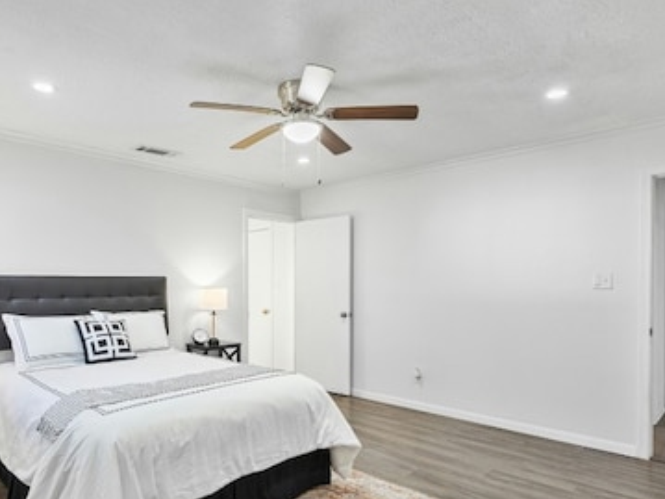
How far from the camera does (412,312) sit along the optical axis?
5110mm

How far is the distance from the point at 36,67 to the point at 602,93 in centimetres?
335

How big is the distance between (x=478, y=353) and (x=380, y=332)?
1057 millimetres

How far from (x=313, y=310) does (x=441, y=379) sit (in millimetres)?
1670

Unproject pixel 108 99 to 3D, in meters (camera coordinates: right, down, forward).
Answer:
(-1.44, -0.95, 3.02)

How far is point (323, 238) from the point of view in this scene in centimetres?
576

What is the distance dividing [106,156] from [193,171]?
92 cm

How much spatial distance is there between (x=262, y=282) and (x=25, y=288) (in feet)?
11.4

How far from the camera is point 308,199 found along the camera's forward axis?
6117 mm

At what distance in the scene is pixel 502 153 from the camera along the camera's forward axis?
461cm

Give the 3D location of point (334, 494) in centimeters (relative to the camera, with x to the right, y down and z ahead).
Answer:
(0, 151, 292)

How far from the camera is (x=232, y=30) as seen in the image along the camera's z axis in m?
2.30

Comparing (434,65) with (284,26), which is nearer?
(284,26)

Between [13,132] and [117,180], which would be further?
[117,180]

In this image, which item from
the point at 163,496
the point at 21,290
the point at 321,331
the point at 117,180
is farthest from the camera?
the point at 321,331

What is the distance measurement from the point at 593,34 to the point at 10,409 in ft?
11.9

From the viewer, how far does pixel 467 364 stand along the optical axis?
4715 mm

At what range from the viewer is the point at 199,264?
4.99 meters

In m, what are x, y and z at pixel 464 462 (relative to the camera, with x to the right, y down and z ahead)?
(0.92, 1.55, 3.59)

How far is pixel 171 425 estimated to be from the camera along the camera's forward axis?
7.19 feet

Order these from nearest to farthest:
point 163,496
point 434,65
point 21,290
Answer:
1. point 163,496
2. point 434,65
3. point 21,290

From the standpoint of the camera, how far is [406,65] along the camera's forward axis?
110 inches
